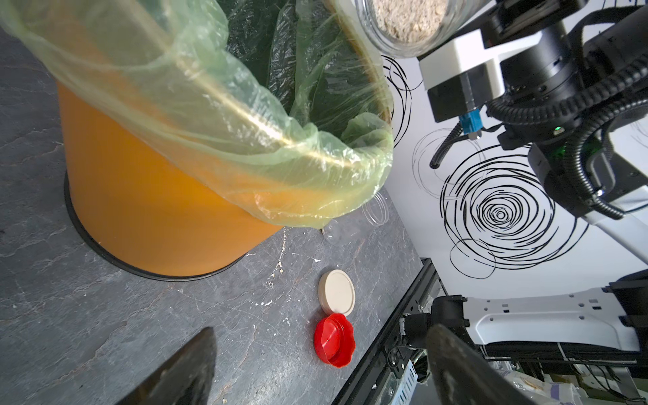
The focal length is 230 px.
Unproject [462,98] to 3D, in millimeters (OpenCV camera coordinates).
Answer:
(95, -68, 154)

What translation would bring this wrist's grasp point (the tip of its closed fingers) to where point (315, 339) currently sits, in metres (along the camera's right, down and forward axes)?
(-0.010, 0.152, 0.269)

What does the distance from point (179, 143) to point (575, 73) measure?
306mm

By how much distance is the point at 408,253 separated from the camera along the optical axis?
0.689m

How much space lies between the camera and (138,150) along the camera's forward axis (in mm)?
119

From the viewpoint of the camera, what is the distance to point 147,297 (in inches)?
9.98

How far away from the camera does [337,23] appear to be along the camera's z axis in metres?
0.227

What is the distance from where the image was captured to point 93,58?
0.077 meters

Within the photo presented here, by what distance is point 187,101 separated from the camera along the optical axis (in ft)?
0.272

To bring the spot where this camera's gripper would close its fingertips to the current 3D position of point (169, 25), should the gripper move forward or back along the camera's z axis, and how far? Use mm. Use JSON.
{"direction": "back", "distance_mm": 20}

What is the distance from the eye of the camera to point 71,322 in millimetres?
211

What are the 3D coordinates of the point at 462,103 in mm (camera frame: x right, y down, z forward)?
(97, -65, 155)

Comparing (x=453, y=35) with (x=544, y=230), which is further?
(x=544, y=230)

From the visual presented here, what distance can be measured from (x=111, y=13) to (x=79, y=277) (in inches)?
10.36

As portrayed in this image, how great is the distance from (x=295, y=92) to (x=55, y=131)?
27.1cm

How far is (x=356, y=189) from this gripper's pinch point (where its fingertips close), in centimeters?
7.6

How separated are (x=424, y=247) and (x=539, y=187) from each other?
33.5 centimetres

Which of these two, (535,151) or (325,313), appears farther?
(325,313)

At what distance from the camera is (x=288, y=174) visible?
110 mm

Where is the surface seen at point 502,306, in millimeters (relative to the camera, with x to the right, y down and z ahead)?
(315, 166, 394)

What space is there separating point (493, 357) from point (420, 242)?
0.382 meters

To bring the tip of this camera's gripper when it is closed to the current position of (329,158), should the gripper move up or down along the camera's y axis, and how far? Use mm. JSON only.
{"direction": "up", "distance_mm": 72}

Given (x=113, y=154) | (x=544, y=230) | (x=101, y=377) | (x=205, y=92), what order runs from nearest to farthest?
1. (x=205, y=92)
2. (x=113, y=154)
3. (x=101, y=377)
4. (x=544, y=230)

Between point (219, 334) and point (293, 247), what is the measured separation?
0.553 feet

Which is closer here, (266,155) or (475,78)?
(266,155)

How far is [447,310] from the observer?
450mm

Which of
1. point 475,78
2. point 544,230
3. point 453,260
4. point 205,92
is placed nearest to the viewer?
point 205,92
